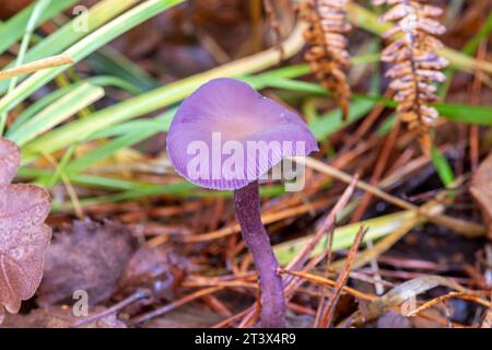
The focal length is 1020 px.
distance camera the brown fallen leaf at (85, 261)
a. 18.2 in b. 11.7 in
b. 11.7 in

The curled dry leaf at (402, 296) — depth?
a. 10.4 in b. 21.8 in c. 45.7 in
a. 10.4 in

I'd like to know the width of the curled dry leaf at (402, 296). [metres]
0.007 m

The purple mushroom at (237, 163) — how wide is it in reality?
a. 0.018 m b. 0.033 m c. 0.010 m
b. 0.033 m

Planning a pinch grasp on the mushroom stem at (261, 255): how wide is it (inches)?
0.2 in

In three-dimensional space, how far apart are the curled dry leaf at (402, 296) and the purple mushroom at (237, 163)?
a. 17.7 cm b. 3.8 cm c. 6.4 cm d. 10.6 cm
c. 6.4 cm

